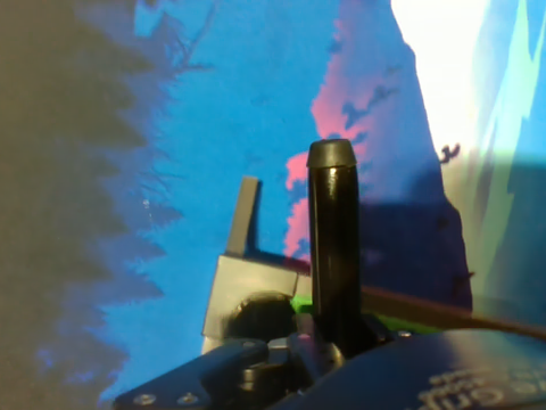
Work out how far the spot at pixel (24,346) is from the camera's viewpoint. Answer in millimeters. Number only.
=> 298
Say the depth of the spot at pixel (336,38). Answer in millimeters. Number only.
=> 322
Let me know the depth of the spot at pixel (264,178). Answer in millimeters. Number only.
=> 315
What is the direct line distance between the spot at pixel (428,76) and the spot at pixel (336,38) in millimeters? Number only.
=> 62
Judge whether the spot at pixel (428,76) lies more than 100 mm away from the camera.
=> Yes
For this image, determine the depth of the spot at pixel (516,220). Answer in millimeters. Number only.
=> 327
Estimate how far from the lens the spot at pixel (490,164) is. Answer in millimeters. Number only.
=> 327
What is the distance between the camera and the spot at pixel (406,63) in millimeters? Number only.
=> 325
